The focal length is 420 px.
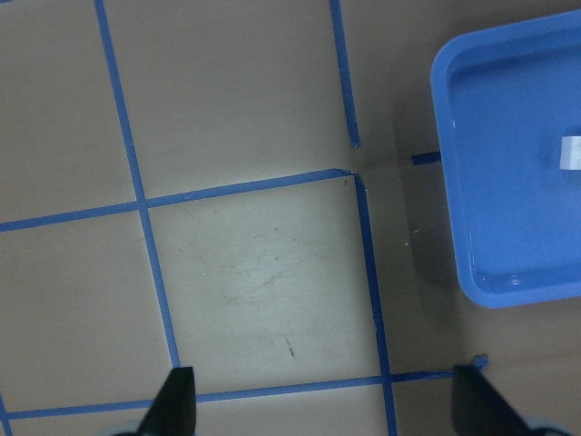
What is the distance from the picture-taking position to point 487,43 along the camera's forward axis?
0.383 m

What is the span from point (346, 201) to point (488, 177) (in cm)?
14.7

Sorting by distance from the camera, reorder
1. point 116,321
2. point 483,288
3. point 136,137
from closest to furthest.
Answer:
point 483,288 < point 136,137 < point 116,321

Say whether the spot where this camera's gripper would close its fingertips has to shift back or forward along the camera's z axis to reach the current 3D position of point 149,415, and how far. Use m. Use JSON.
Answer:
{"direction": "back", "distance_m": 0.047}

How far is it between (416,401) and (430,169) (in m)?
0.263

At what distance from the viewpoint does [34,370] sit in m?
0.518

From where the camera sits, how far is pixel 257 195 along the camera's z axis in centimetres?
45.8

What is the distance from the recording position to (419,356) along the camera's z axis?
0.471 m

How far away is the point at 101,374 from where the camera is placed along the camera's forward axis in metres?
0.511

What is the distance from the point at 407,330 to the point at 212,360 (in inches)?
8.91

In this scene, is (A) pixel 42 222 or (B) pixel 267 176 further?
(A) pixel 42 222

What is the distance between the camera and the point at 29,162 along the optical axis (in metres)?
0.474

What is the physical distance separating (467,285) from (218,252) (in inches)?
10.44

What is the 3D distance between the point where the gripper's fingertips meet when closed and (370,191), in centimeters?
30.7

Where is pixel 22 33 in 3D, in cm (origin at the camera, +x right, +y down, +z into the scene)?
(-29.2, -20.1, 45.1)

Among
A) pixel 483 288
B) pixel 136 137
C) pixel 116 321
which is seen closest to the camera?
pixel 483 288

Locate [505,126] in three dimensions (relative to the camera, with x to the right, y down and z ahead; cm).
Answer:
(21.3, -9.3, 42.2)

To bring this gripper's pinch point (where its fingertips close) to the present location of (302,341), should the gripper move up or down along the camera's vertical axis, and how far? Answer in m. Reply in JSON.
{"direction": "down", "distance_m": 0.082}

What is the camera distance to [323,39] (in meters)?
0.425

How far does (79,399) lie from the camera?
0.519 m

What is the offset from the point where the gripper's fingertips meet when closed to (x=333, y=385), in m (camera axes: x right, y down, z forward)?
(0.034, 0.134, 0.325)

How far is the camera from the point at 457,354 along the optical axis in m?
0.467

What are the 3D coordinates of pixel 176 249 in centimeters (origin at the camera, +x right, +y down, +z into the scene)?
(-13.2, 3.3, 47.6)

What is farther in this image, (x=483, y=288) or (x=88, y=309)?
(x=88, y=309)

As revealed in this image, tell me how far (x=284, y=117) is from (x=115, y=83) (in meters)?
0.186

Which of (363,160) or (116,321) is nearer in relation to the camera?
(363,160)

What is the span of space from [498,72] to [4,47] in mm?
520
